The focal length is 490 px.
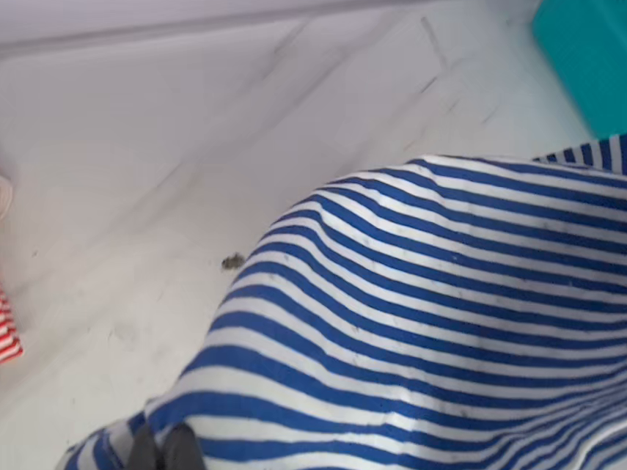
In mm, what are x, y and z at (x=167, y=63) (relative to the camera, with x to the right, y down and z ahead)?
(-166, -185, 534)

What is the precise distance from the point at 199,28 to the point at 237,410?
1.794ft

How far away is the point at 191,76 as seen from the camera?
537 millimetres

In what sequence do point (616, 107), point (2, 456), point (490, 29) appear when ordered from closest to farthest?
point (2, 456) → point (616, 107) → point (490, 29)

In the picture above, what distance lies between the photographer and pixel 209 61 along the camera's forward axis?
1.810ft

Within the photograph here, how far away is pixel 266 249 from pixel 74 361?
1.138ft

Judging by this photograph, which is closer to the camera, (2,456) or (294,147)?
(2,456)

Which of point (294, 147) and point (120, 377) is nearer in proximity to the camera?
point (120, 377)

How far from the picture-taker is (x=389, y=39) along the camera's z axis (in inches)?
25.02

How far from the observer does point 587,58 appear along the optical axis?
626 mm

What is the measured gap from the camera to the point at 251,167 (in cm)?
52.2

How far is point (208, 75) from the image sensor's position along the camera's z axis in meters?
0.545

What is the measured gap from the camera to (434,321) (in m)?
0.157

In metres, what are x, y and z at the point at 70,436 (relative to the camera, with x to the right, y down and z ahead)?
(-0.200, 0.157, 0.390)

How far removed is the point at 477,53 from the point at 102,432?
0.662 metres

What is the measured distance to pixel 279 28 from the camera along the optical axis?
59.4cm

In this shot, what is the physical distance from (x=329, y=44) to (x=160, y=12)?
207 millimetres

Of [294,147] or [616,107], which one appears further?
[616,107]

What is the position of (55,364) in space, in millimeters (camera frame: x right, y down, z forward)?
(-223, 108, 402)

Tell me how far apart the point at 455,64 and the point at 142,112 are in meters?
0.379

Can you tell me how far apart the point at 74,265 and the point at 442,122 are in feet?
1.409

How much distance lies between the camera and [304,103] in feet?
1.864

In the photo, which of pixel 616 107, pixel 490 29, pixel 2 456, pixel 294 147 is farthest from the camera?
pixel 490 29
